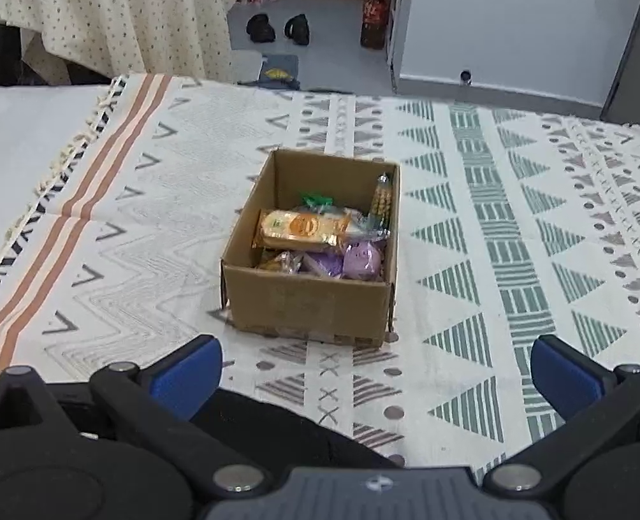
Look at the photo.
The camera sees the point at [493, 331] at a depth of 49.3 cm.
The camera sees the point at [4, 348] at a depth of 43.9 cm.
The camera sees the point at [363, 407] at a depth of 42.8 cm.
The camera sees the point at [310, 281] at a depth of 41.1 cm.
